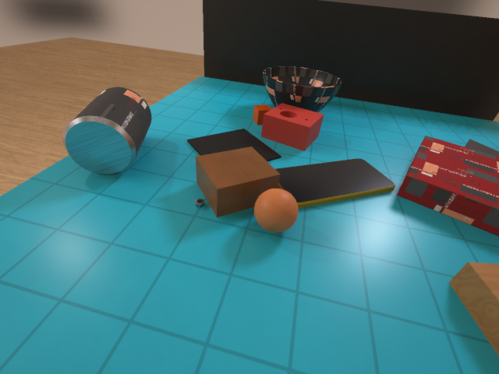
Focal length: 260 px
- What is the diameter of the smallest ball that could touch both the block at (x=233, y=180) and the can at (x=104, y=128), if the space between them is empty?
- 7.0 cm
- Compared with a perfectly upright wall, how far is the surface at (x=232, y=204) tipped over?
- 0°
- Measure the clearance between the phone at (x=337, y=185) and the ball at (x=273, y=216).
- 2.0 cm
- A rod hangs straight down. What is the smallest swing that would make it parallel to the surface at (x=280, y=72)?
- 13°
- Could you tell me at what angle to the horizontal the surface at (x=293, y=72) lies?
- 76°
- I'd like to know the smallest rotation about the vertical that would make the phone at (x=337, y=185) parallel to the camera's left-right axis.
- 19°
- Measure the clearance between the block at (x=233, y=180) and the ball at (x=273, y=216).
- 1.2 cm
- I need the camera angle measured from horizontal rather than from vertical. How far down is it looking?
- 37°
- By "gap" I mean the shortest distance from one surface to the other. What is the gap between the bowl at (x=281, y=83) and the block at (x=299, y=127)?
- 1.5 cm
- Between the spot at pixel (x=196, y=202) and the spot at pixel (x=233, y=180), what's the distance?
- 4.9 cm
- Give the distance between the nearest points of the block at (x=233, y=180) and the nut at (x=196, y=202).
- 0.4 cm
